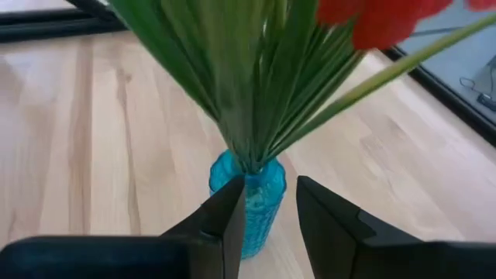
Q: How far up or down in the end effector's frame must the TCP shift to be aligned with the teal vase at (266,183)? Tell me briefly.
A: Move 2.6 cm down.
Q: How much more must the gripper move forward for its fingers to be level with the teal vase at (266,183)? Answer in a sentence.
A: Projected onto the approach axis, the distance from the fingertips to the teal vase at (266,183) comes to 4.4 cm.
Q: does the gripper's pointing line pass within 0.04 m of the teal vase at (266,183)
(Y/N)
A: Y
